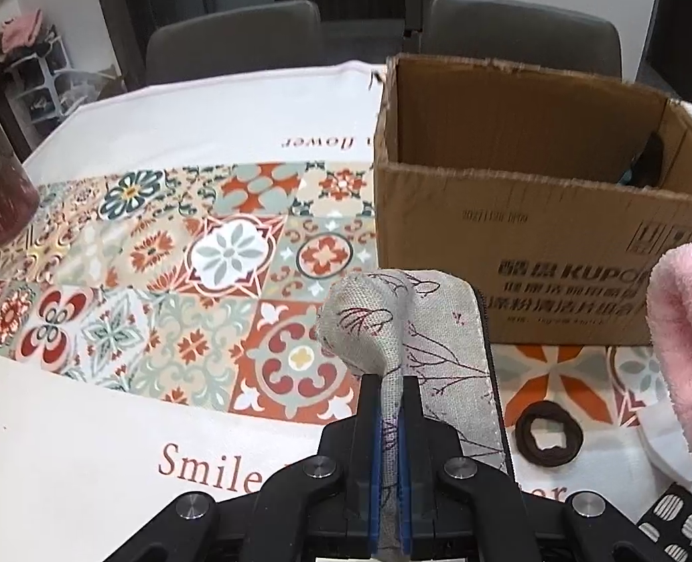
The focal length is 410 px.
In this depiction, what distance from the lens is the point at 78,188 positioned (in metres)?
0.509

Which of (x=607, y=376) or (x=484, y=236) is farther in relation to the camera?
(x=607, y=376)

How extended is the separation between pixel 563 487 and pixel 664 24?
12.541ft

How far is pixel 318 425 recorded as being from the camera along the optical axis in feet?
0.877

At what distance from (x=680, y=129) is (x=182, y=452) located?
0.449 meters

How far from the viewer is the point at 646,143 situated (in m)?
0.268

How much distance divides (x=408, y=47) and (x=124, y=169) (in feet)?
4.900

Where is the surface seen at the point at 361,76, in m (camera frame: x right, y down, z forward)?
(0.019, -0.333, 0.612)

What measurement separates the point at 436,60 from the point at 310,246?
19.4 centimetres

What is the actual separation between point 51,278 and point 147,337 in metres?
0.194

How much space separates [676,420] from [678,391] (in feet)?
0.549

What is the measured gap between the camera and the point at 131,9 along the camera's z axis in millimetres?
1363

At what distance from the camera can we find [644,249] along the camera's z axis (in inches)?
7.23

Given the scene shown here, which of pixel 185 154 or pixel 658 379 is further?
pixel 185 154

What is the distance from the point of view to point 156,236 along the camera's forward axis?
1.348ft

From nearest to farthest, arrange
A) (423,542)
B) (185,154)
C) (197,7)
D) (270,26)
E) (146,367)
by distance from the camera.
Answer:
(423,542) → (146,367) → (185,154) → (270,26) → (197,7)

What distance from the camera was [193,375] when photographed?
30.1 centimetres

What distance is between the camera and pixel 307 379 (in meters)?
0.290

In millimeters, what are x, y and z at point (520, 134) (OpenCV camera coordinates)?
(138, -119, 296)

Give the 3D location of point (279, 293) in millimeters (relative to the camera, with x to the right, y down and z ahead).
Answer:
(-56, 11, 343)

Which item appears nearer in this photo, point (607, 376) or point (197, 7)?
point (607, 376)

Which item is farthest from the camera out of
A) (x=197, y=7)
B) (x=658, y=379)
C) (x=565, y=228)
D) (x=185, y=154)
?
(x=197, y=7)

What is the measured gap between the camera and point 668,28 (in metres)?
2.081
